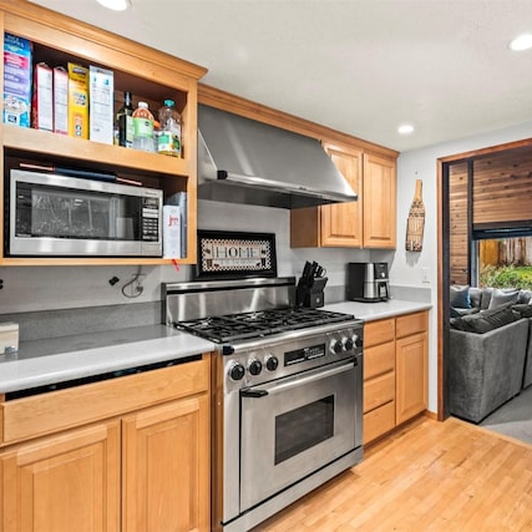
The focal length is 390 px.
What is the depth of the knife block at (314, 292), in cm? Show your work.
Opposite edges: (313, 278), (312, 308)
Real size ≈ 22.1 cm
Size in the image = √((313 - 312)² + (308 - 278)²) = 30 px
Depth = focal length · real size / size in the image = 390 · 22.1 / 30 = 287.3 cm
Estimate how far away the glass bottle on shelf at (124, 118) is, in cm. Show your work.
Opposite edges: (125, 91), (124, 146)
Real size ≈ 25.9 cm
Size in the image = √((125 - 124)² + (146 - 91)²) = 55 px
Depth = focal length · real size / size in the image = 390 · 25.9 / 55 = 183.7 cm
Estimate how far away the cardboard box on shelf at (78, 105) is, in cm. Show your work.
Opposite edges: (78, 64), (77, 137)
Real size ≈ 30.6 cm
Size in the image = √((78 - 77)² + (137 - 64)²) = 73 px
Depth = focal length · real size / size in the image = 390 · 30.6 / 73 = 163.5 cm
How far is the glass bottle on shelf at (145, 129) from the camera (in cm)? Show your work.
Opposite edges: (143, 101), (144, 150)
Real size ≈ 22.8 cm
Size in the image = √((144 - 143)² + (150 - 101)²) = 49 px
Depth = focal length · real size / size in the image = 390 · 22.8 / 49 = 181.5 cm
